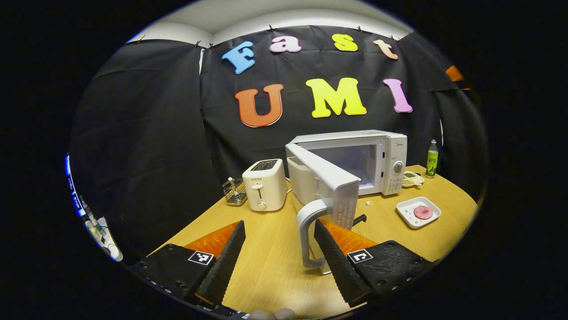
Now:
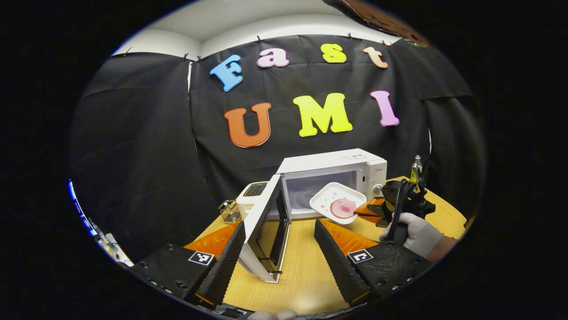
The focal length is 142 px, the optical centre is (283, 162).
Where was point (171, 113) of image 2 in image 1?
[181, 93]
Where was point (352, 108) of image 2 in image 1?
[365, 93]
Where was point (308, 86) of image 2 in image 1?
[320, 70]
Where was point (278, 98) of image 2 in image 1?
[290, 81]
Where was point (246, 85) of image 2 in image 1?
[259, 68]
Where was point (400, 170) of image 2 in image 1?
[414, 158]
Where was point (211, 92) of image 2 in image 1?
[222, 75]
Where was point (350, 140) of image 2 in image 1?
[364, 123]
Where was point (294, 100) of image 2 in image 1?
[307, 82]
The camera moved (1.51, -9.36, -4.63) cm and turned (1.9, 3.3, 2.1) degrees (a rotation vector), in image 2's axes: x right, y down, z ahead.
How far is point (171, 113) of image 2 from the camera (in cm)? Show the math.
Same point in image 1: (181, 93)
Lens distortion: too large to triangulate
Depth ≈ 63.8 cm
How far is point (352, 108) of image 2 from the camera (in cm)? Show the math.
Same point in image 1: (365, 93)
Lens distortion: too large to triangulate
Depth ≈ 75.5 cm
